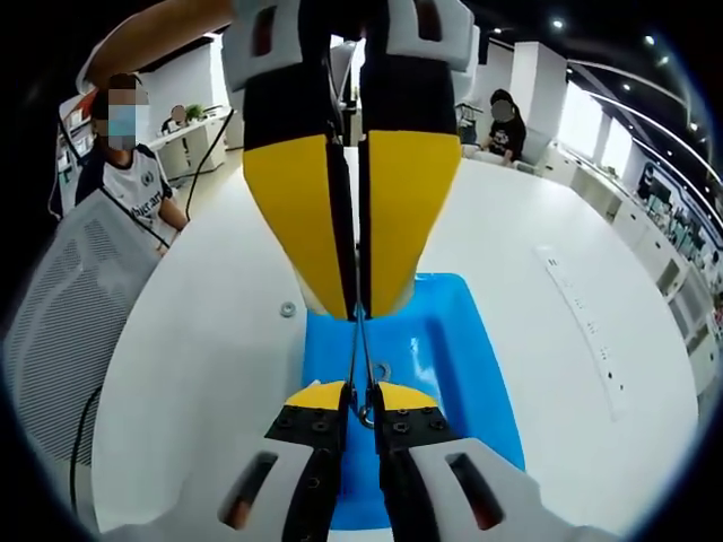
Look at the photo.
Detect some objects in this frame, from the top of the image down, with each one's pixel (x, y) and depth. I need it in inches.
green potted plant: [194, 112], 86.6 in
white cabinet: [234, 134], 120.7 in
white cabinet: [199, 140], 89.3 in
gray mesh chair: [536, 142], 60.4 in
metal ring: [288, 309], 8.6 in
blue plastic tray: [438, 346], 7.6 in

